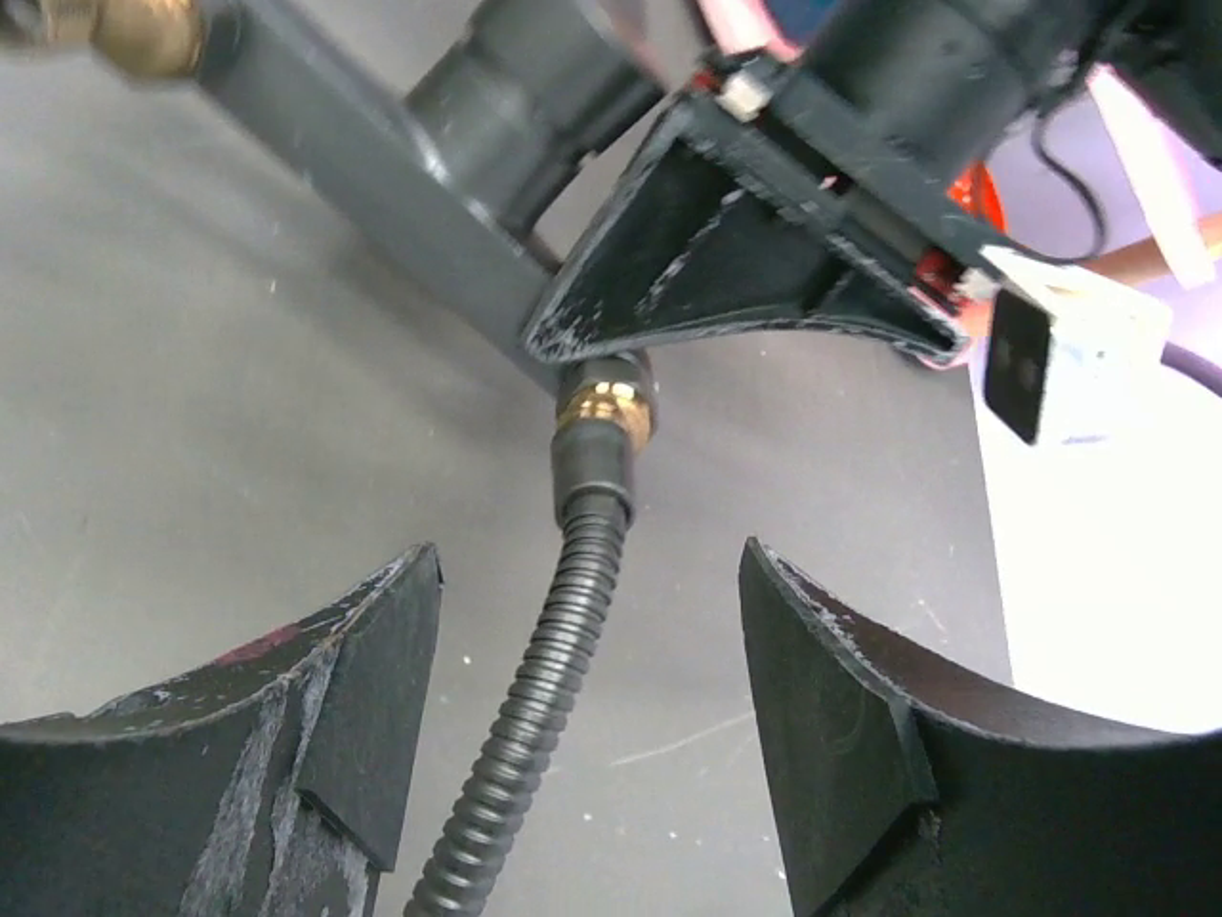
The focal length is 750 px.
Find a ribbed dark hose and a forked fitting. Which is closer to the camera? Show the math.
Ribbed dark hose: pixel (472, 849), depth ≈ 13.0 cm
Forked fitting: pixel (149, 39), depth ≈ 16.9 cm
Depths: 13.0 < 16.9
Answer: ribbed dark hose
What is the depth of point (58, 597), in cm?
18.6
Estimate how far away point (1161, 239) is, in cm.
46.1
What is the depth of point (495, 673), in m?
0.268
